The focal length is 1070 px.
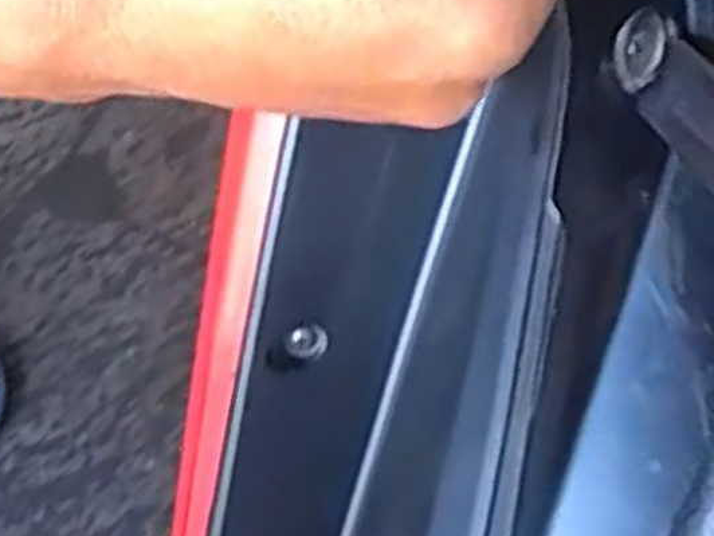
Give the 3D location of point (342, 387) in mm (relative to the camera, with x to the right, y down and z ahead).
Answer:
(-7, 37, 355)

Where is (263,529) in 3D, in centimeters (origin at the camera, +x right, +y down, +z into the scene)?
(-3.3, 8.6, 36.7)

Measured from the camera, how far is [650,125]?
23.7 cm

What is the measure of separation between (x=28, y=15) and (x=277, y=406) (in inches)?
6.73

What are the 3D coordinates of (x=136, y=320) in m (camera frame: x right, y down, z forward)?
(-0.207, 0.048, 0.981)

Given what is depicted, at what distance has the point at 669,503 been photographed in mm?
236

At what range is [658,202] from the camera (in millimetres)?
241

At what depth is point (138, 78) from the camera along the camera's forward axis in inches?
8.96

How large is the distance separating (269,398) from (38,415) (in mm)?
641

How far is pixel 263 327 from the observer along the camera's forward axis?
1.090 ft

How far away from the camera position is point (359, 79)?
0.228m

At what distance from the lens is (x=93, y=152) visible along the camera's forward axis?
107.5 cm

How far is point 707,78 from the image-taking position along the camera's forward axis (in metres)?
0.220

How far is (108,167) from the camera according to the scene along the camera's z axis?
1068mm

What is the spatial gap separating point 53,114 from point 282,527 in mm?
815

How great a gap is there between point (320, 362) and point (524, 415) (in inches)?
3.76
